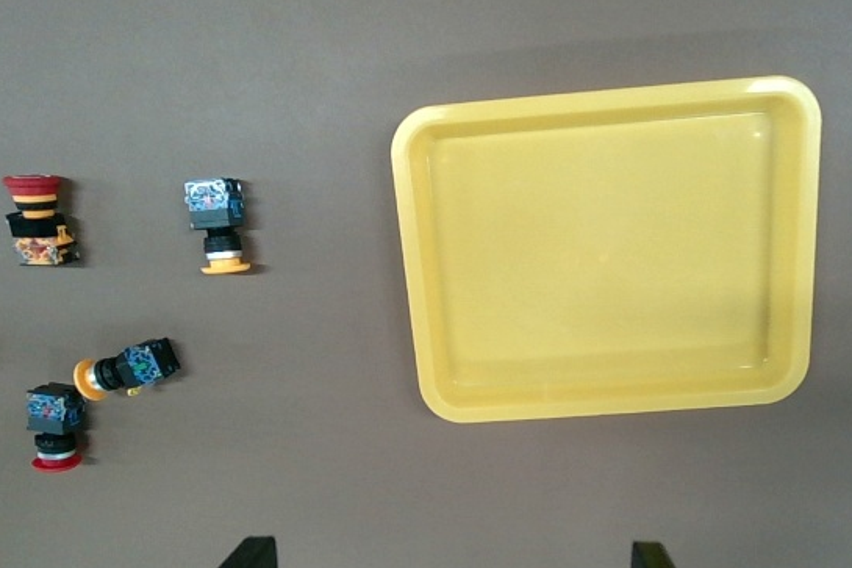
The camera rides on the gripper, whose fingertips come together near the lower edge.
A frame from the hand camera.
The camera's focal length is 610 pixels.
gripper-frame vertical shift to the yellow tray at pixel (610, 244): Up: 9.4 cm.
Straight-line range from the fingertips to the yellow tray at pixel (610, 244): 38.7 cm.
